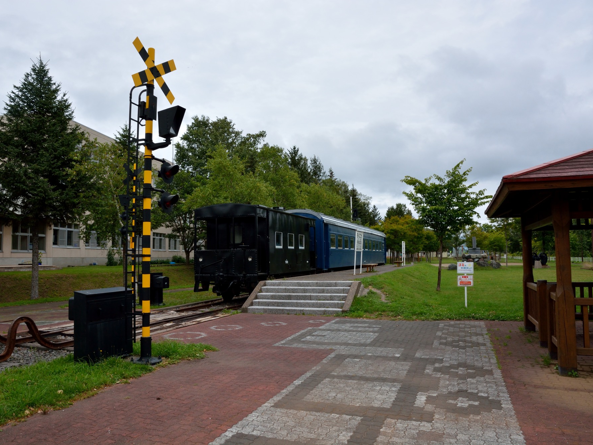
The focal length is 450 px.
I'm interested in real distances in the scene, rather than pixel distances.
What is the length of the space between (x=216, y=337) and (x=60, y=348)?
9.50 ft

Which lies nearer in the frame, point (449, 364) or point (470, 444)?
point (470, 444)

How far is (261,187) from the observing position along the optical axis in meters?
25.2

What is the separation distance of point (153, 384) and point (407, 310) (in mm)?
7974

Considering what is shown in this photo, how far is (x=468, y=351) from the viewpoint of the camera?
303 inches

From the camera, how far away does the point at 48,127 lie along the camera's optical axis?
19.2 metres

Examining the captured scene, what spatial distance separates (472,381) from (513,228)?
167ft

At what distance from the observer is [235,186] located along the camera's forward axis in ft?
83.7

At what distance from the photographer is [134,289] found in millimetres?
6971

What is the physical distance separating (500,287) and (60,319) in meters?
18.2

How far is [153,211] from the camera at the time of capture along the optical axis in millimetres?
23485

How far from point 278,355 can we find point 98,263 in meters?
37.1

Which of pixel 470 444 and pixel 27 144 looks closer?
pixel 470 444

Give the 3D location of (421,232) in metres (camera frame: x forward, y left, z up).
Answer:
(46.50, -12.83, -1.03)

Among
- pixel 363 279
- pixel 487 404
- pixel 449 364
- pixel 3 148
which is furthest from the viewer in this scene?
pixel 3 148

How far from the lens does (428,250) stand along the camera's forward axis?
6443cm

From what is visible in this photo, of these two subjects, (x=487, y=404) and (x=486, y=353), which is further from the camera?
(x=486, y=353)

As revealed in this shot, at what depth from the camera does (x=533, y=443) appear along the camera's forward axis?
3.93 meters

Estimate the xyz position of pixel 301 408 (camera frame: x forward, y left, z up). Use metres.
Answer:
(4.85, -0.05, -2.00)

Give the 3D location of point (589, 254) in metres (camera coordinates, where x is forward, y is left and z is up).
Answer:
(68.50, -43.76, -4.79)

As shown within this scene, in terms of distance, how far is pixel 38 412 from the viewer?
4752mm

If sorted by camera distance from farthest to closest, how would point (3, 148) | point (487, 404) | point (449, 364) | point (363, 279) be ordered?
1. point (3, 148)
2. point (363, 279)
3. point (449, 364)
4. point (487, 404)

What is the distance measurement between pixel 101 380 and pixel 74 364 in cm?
91
